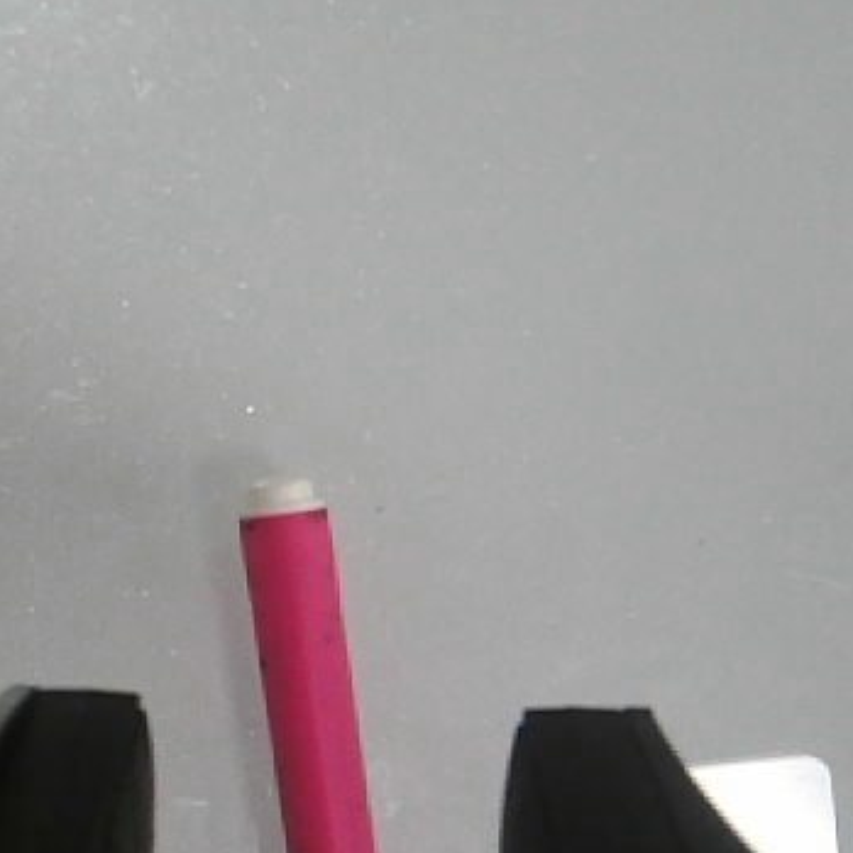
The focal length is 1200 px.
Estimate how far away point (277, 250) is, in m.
0.22
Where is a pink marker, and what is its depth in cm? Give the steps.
Position in the image: (289, 560)
Opposite edges: (285, 822), (367, 809)
Apparent span = √((367 − 285)² + (822 − 809)²) = 83 px
Actual span ≈ 1.4 cm
Distance from the camera = focal length × actual span / apparent span = 1200 × 1.4 / 83 = 20.2 cm
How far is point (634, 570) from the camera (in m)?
0.23
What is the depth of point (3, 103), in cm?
21.6
